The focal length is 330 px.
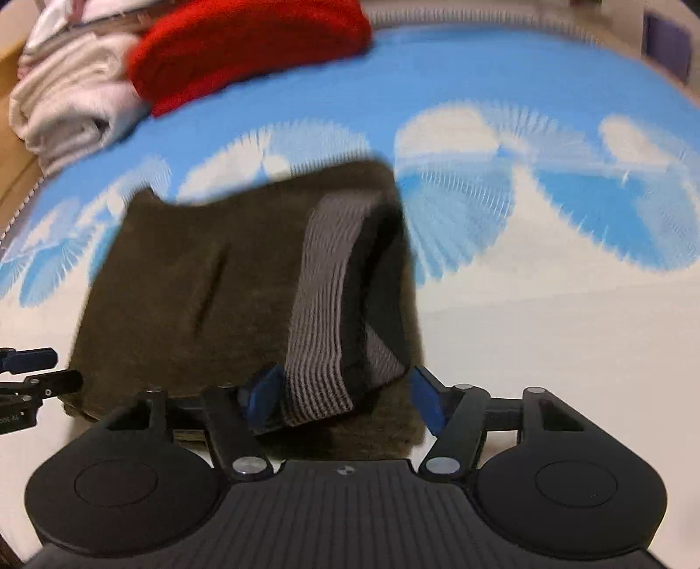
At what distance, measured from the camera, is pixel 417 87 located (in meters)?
0.460

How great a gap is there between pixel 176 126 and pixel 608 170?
0.785m

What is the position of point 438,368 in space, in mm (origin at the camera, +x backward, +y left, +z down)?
(-219, -64, 52)

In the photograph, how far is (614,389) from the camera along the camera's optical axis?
0.177m

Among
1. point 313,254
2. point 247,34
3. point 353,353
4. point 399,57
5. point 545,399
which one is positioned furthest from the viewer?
point 399,57

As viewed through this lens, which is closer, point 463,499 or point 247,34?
point 463,499

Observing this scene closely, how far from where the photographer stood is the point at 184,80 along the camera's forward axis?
569mm

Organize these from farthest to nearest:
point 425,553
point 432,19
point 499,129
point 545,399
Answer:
point 432,19 > point 499,129 > point 545,399 > point 425,553

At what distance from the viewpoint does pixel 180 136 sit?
20.69 inches

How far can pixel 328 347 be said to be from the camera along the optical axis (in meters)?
0.163

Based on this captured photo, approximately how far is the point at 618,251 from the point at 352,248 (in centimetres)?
26.6

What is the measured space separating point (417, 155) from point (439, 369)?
254 millimetres

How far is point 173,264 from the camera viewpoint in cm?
25.7

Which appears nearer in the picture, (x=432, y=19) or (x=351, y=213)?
(x=351, y=213)

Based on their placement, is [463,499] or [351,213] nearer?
[463,499]

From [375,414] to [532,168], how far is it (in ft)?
1.052

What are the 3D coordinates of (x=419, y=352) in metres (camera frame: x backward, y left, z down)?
(-0.226, -0.051, 0.041)

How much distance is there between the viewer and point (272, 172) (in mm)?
383

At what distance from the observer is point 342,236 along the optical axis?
199mm

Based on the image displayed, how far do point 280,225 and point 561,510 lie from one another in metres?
0.225

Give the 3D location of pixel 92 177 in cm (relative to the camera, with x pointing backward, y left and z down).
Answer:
(-56.3, 61.0, -27.7)

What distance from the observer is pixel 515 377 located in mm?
203

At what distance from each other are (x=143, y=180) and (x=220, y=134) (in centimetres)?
15.7
